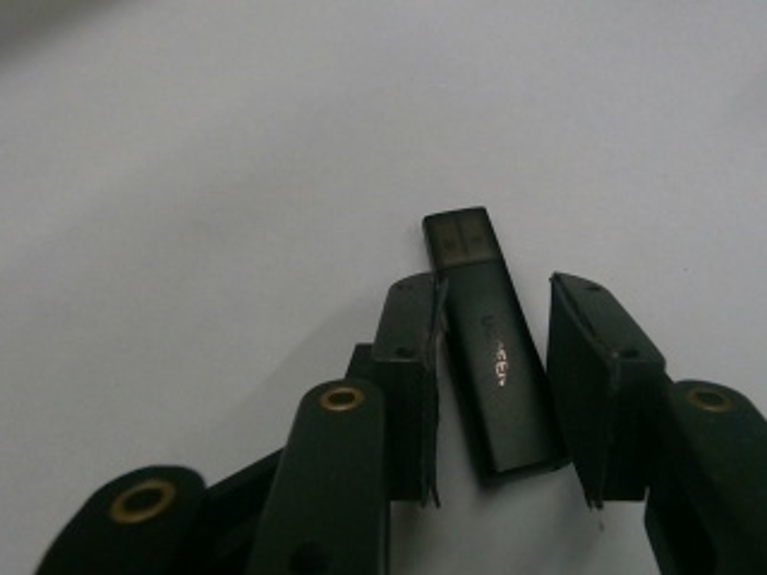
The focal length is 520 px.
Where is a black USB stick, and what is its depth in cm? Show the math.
Location: (504, 391)
Edges: (449, 352), (528, 332)
Apparent span = √((528 - 449)² + (352 - 332)²) = 81 px
Physical span ≈ 1.5 cm
Depth = focal length × physical span / apparent span = 520 × 1.5 / 81 = 9.6 cm
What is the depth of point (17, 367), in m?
0.108
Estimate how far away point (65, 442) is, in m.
0.101
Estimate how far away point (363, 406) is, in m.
0.066
